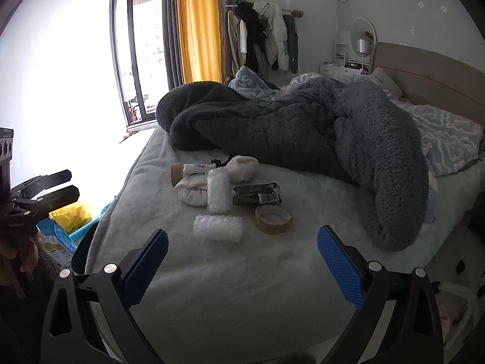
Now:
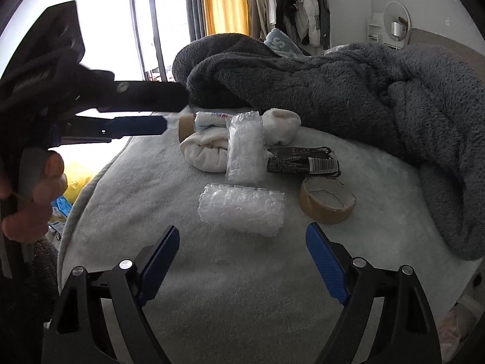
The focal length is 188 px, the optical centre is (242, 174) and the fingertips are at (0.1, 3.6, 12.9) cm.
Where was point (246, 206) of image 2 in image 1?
[220, 226]
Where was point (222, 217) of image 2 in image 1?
[207, 233]
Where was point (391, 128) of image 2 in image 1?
[332, 158]
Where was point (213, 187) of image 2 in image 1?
[200, 216]
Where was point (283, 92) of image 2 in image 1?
[246, 138]
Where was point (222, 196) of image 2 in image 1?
[206, 221]
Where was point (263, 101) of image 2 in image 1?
[231, 146]
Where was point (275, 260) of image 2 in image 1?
[241, 255]
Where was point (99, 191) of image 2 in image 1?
[116, 222]
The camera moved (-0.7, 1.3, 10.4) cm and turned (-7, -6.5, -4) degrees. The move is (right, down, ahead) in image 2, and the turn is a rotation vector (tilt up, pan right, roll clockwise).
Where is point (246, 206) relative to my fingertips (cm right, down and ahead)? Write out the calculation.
Same point in image 1: (220, 226)
Lens distortion: small
Without the rotation = (220, 226) rotated by (7, 6.5, 4) degrees = (239, 201)
Shift in x = 239 − 246 = -7 px, too small to triangulate
Depth ≈ 12.8 cm
Right of the camera = (x − centre x) × depth ÷ focal length = (246 − 242) × 12.8 ÷ 188 = 0.3 cm
Down from the camera = (y − centre y) × depth ÷ focal length = (206 − 174) × 12.8 ÷ 188 = 2.2 cm
From the fingertips = (right, down, depth) − fingertips = (0.3, 2.2, 12.8) − (0.1, 3.6, 12.9) = (0.2, -1.4, -0.1) cm
Between the fingers? maybe
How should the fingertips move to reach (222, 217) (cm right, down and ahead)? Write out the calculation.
Same point in image 1: (207, 233)
Lens distortion: too large to triangulate
Depth ≈ 13.0 cm
Right of the camera = (x − centre x) × depth ÷ focal length = (222 − 242) × 13.0 ÷ 188 = -1.4 cm
Down from the camera = (y − centre y) × depth ÷ focal length = (217 − 174) × 13.0 ÷ 188 = 3.0 cm
From the fingertips = (right, down, depth) − fingertips = (-1.4, 3.0, 13.0) − (0.1, 3.6, 12.9) = (-1.5, -0.6, 0.1) cm
Between the fingers? yes
